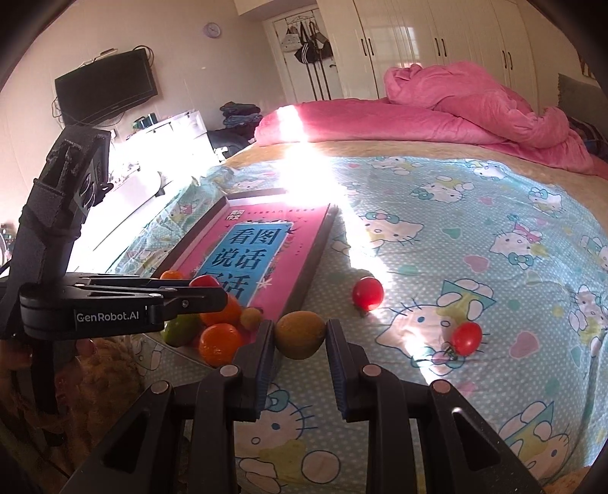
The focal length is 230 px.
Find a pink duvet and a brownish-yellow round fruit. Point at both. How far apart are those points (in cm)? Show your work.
Pink duvet: at (436, 113), depth ≈ 55.7 cm
Brownish-yellow round fruit: at (300, 334), depth ≈ 10.9 cm
Offset across the image ≈ 70.4 cm
Depth offset = 55.7 − 10.9 = 44.8 cm
Distance = √(offset across the image² + depth offset²) = √(70.4² + 44.8²) = 83.4 cm
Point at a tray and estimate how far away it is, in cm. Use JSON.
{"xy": [317, 248], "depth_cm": 27.1}
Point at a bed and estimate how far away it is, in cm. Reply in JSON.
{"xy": [475, 212], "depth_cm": 28.3}
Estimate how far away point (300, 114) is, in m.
0.784
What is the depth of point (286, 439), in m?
0.145
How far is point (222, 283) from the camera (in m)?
0.285
